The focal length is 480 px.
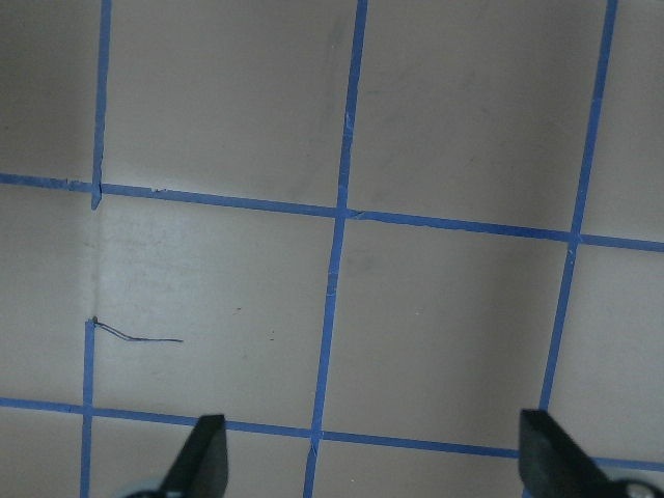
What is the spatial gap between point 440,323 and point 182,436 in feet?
0.991

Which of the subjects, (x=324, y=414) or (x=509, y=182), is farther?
(x=324, y=414)

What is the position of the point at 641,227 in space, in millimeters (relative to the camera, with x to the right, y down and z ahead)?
(311, -22, 486)

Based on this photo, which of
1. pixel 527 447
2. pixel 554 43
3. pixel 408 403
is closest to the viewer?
pixel 527 447

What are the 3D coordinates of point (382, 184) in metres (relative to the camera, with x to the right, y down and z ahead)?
(0.048, -0.065, 0.481)

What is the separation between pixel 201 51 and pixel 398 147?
0.211 meters

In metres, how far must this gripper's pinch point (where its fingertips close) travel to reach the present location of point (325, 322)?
0.343

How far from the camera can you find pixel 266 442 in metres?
0.521

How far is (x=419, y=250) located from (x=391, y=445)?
8.45 inches

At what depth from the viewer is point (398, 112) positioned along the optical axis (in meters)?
0.471

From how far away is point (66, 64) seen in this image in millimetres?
465

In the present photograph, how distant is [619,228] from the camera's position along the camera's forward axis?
48.7 centimetres

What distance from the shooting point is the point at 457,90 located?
468mm

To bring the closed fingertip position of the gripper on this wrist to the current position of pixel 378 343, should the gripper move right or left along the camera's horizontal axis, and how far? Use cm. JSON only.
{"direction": "right", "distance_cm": 3.4}

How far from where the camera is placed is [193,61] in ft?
1.524

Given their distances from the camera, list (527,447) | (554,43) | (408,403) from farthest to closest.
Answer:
(408,403) → (554,43) → (527,447)

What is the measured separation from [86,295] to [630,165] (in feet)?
1.854

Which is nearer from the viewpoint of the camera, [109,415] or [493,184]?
[493,184]

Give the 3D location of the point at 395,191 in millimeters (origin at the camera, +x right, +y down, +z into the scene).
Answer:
(61, -58, 482)

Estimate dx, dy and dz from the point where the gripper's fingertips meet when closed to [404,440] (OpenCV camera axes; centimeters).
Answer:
(6.4, 14.9, 36.0)

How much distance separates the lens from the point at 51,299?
1.636ft

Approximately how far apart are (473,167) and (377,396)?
258 millimetres

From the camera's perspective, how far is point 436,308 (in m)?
0.499

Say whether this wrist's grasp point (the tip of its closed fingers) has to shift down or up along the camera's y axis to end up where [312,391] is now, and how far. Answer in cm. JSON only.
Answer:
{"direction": "down", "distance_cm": 9.4}

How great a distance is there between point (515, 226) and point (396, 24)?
22.9cm

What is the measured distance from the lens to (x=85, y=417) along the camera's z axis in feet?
1.695

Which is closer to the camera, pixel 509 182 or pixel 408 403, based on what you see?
pixel 509 182
